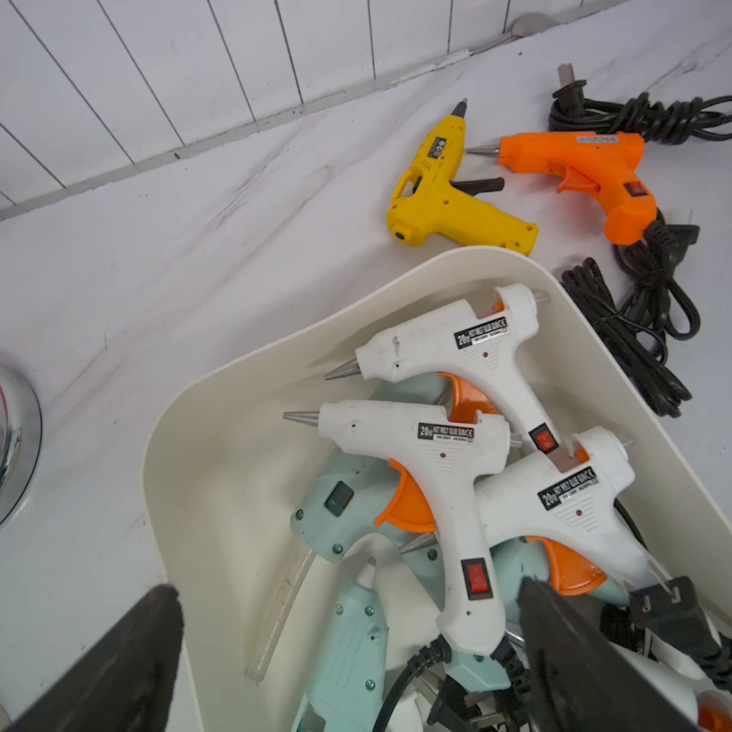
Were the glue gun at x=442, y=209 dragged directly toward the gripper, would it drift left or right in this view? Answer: left
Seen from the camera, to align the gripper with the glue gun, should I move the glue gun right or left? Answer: left
